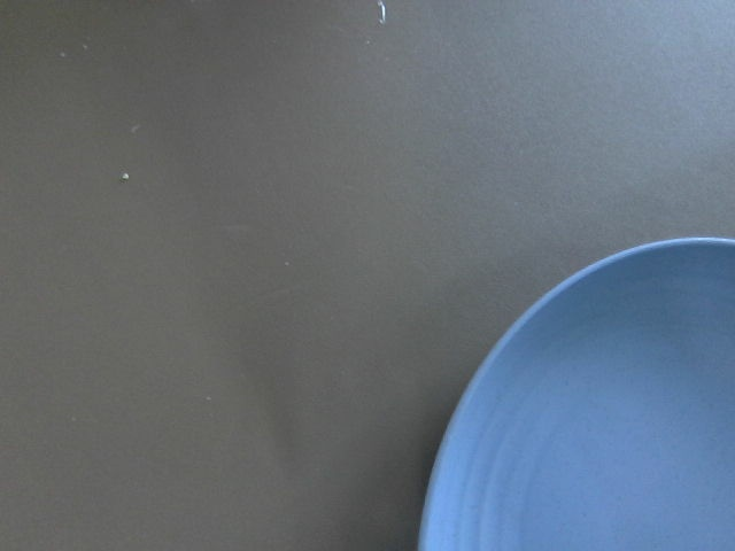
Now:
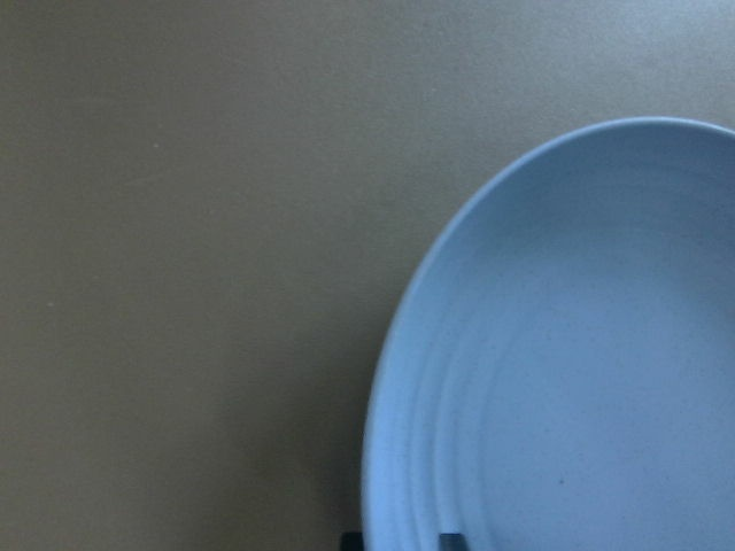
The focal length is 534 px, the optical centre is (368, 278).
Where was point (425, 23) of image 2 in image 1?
[508, 144]
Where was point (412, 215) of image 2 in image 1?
[499, 316]
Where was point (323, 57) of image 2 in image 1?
[421, 180]
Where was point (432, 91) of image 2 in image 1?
[515, 204]
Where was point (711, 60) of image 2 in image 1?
out of view
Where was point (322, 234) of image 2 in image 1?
[422, 335]
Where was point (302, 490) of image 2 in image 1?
out of view
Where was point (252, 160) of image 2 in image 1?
[363, 272]
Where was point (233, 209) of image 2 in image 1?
[349, 315]
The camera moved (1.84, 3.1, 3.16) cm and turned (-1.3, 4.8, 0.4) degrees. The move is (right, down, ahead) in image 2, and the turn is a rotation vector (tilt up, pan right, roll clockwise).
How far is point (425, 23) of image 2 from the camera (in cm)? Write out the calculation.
Same point in image 1: (508, 144)
Lens distortion: small
Corrected for the turn = (508, 144) rotated by (1.3, -4.8, -0.4) degrees = (461, 133)
Parallax in y = 133 - 23 = 110 px
Pixels from centre = 133 - 278 = -145 px
Depth = (focal length × move down - pixels from centre × move ahead) / parallax = (534 × 3.1 - (-145) × 3.16) / 110 = (1655.4 - (-458.2)) / 110 = 2113.6 / 110 = 19.2 cm
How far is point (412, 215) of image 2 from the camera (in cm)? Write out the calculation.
Same point in image 1: (499, 316)
Lens distortion: small
Corrected for the turn = (499, 316) rotated by (1.3, -4.8, -0.4) degrees = (452, 303)
Parallax in y = 303 - 215 = 88 px
Pixels from centre = 303 - 278 = 25 px
Depth = (focal length × move down - pixels from centre × move ahead) / parallax = (534 × 3.1 - 25 × 3.16) / 88 = (1655.4 - 79) / 88 = 1576.4 / 88 = 17.9 cm
